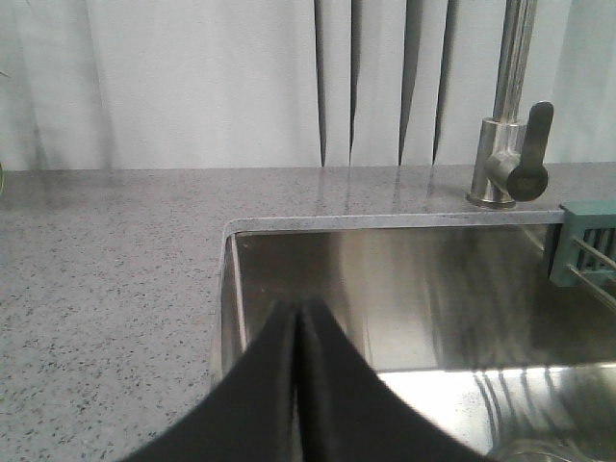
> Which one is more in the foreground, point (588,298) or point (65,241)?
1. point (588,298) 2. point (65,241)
2
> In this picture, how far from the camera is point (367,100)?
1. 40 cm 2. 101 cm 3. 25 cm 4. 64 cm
4
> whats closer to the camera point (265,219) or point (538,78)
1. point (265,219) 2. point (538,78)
1
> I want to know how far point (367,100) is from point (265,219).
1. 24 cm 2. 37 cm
1
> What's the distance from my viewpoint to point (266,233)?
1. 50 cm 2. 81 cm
1
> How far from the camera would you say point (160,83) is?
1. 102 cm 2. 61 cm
2
